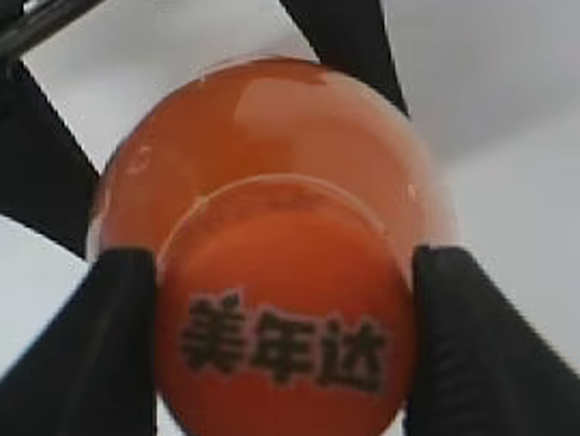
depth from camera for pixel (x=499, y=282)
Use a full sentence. The z-distance from the camera to pixel (x=499, y=282) is 356 millimetres.
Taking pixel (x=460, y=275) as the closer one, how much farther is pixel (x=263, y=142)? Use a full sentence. In this image, pixel (x=263, y=142) is behind pixel (x=460, y=275) by roughly 39 millimetres.
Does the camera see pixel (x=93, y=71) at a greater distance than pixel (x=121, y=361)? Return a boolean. True
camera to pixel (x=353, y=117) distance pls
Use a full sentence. From where the picture was taken, pixel (x=353, y=117) is about 157 millimetres away.
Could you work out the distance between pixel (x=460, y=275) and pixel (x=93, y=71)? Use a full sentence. The Euclidean distance from pixel (x=460, y=275) to pixel (x=93, y=71) measures 252 millimetres.
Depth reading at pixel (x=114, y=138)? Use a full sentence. Pixel (x=114, y=138) sits 344 millimetres from the camera.
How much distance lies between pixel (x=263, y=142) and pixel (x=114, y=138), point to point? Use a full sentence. Between pixel (x=263, y=142) and pixel (x=114, y=138), the distance is 204 millimetres.
